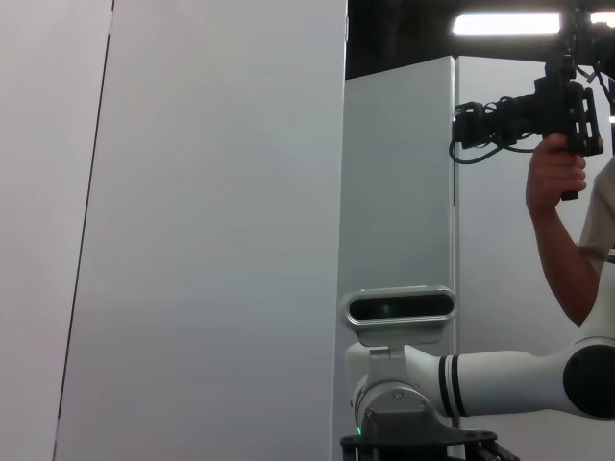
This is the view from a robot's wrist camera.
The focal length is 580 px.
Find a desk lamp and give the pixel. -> I don't see any desk lamp in this image.
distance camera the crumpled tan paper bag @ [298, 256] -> No crumpled tan paper bag in view, so I can't say.
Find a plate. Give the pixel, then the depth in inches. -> I can't answer that: there isn't a plate in the photo.
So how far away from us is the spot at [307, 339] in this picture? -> The depth at the spot at [307, 339] is 32.8 inches.
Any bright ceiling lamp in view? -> yes
